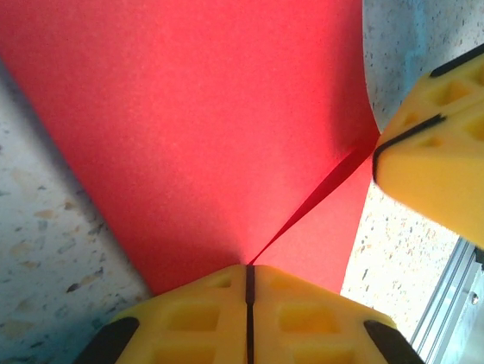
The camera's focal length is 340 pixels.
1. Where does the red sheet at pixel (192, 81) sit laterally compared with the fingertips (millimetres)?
left 13 millimetres
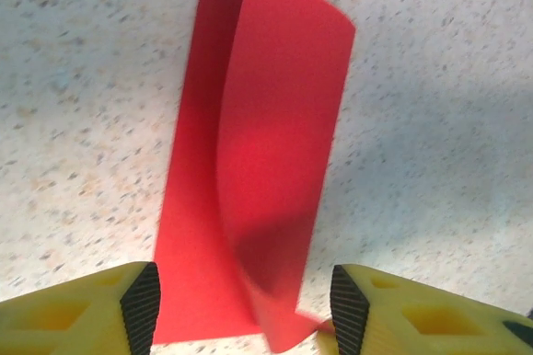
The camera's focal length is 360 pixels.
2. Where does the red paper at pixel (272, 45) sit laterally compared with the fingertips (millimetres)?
right 14 millimetres
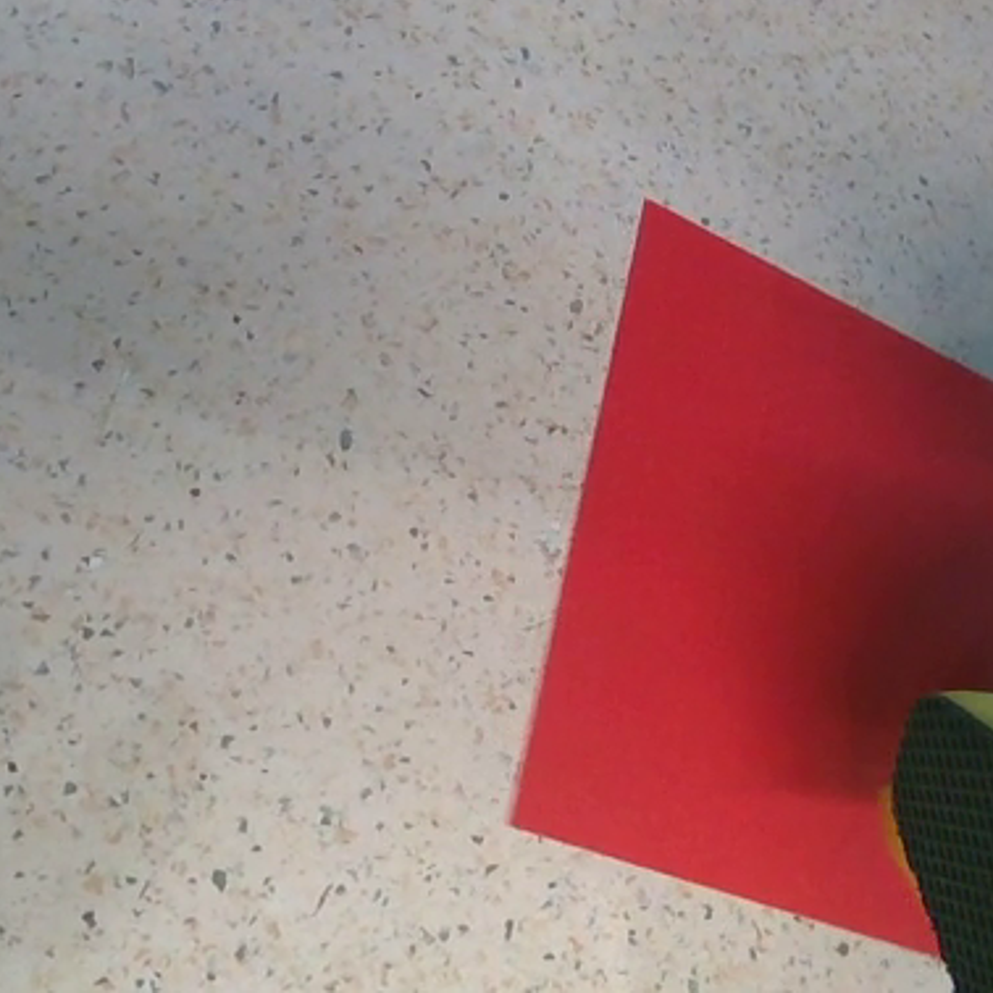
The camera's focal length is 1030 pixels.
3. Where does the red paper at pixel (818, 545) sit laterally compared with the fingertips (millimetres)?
right 127 millimetres
